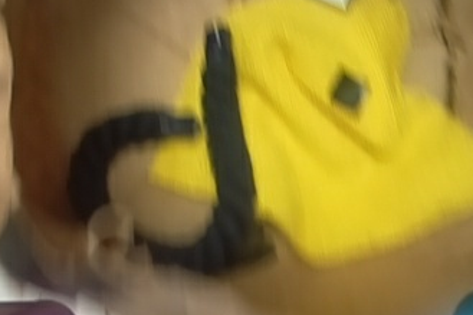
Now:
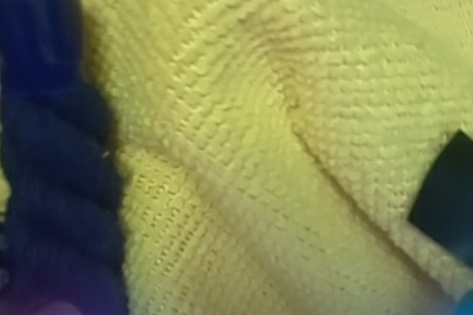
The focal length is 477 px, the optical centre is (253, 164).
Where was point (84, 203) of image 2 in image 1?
[223, 103]
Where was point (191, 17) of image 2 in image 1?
[254, 39]
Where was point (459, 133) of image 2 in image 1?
[343, 70]
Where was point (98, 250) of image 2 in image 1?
[228, 119]
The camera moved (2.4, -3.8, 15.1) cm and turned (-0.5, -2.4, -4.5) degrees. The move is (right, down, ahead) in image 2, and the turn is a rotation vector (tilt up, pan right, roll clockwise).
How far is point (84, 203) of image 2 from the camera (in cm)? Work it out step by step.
Same point in image 1: (223, 103)
Lens distortion: small
Corrected for the turn = (223, 103) rotated by (0.5, 2.4, 4.5) degrees = (248, 97)
Parallax in x = 248 - 84 = 164 px
Pixels from centre = 248 - 253 = -5 px
Depth = (focal length * move right - pixels from centre * move ahead) / parallax = (477 * 2.4 - (-5) * 15.1) / 164 = (1144.8 - (-75.5)) / 164 = 1220.3 / 164 = 7.4 cm
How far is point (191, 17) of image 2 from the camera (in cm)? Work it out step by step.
Same point in image 1: (254, 39)
Lens distortion: small
Corrected for the turn = (254, 39) rotated by (0.5, 2.4, 4.5) degrees = (284, 36)
Parallax in x = 284 - 191 = 93 px
Pixels from centre = 284 - 253 = 31 px
Depth = (focal length * move right - pixels from centre * move ahead) / parallax = (477 * 2.4 - 31 * 15.1) / 93 = (1144.8 - 468.1) / 93 = 676.7 / 93 = 7.3 cm
